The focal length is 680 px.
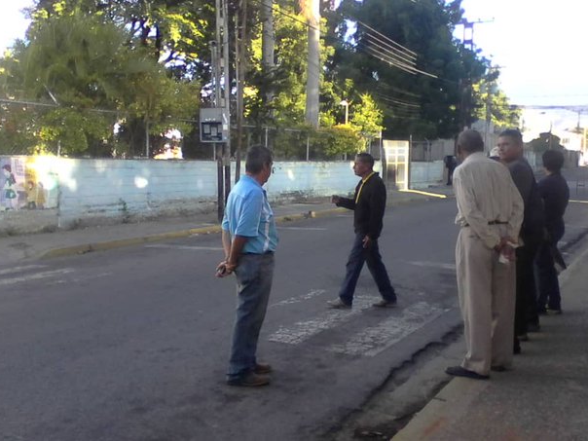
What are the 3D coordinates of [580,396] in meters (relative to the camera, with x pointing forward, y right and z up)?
(4.71, 1.97, -1.21)

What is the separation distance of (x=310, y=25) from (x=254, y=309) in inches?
1019

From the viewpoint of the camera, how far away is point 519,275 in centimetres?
579

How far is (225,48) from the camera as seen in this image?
57.3 ft

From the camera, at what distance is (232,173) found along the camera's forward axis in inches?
880

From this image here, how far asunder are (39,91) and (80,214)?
3090 mm

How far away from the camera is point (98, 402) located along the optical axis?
188 inches

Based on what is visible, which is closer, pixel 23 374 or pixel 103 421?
pixel 103 421

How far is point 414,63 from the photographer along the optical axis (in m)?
43.6

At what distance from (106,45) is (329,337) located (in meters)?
12.5

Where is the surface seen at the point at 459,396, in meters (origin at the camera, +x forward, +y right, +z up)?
(4.70, 1.13, -1.21)

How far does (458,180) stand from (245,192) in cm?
156

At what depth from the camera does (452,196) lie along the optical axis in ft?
111

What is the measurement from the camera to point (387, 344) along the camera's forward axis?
6.46 meters

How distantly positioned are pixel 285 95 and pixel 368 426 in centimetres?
3170

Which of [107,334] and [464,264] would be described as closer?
[464,264]

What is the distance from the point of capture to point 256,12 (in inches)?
933

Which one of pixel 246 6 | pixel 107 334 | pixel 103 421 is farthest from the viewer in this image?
pixel 246 6

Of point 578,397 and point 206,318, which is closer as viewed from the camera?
point 578,397

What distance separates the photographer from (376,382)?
5.39 meters

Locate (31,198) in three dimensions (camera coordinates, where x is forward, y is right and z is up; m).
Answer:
(15.22, -5.87, 0.50)

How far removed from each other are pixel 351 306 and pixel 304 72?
30.8 m

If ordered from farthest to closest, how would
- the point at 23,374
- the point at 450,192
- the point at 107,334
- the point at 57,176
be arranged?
1. the point at 450,192
2. the point at 57,176
3. the point at 107,334
4. the point at 23,374
